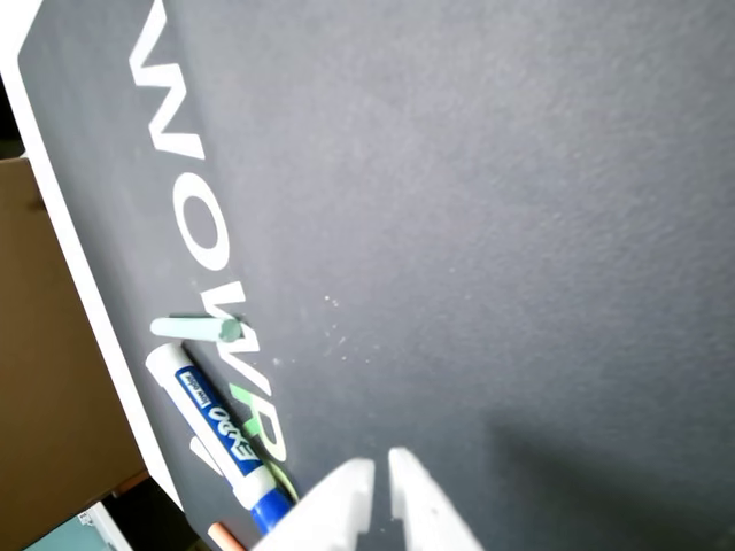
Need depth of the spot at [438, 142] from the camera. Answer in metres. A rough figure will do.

0.08 m.

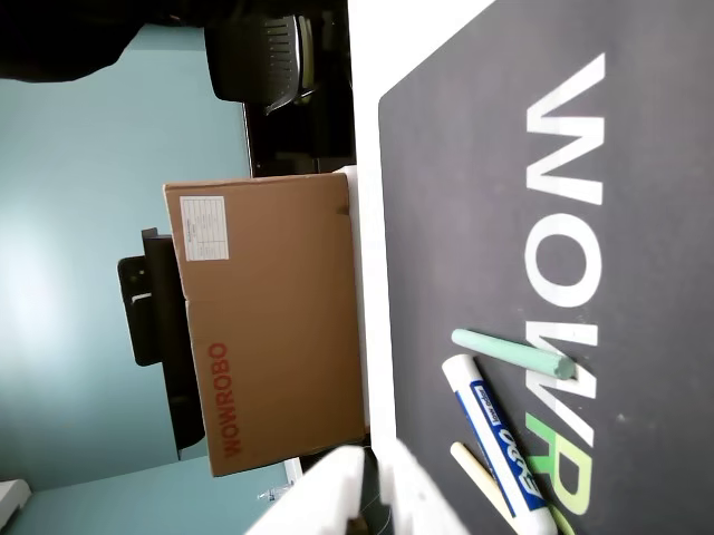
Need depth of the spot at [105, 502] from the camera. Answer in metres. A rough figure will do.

2.37 m.

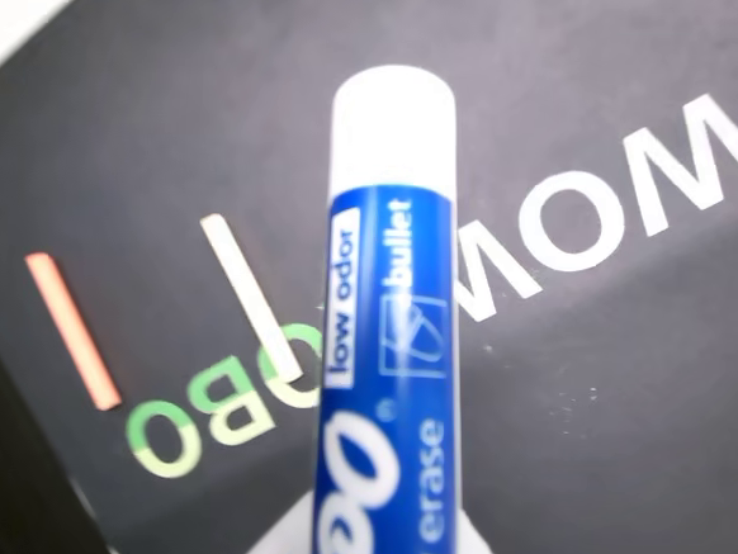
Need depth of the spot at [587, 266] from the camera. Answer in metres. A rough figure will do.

0.18 m.

